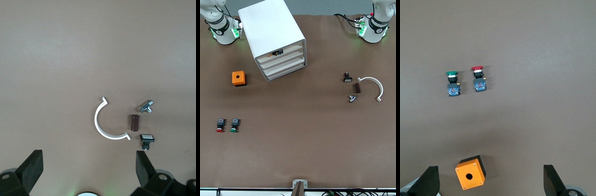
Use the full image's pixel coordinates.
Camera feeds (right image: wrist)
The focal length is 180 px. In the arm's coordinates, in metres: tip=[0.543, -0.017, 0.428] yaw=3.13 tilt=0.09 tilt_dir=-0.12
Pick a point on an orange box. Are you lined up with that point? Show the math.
Orange box: pixel (470, 173)
Spot straight below the gripper: (510, 107)
Gap right in the image ≈ -0.127 m
Gap up in the image ≈ -0.205 m
Image right, in the arm's axes = (cos(yaw), sin(yaw)) = (cos(3.13), sin(3.13)) = (-1.000, 0.012)
Image up, in the arm's axes = (-sin(yaw), cos(yaw)) = (-0.012, -1.000)
Move = gap right × image right + gap up × image up = -0.127 × (-1.000, 0.012) + (-0.205) × (-0.012, -1.000) = (0.129, 0.203) m
New position = tip + move = (0.543, -0.017) + (0.129, 0.203) = (0.672, 0.186) m
Distance to move = √(0.129² + 0.203²) = 0.241 m
Lined up (within 0.02 m)? 0.241 ≥ 0.02, so no
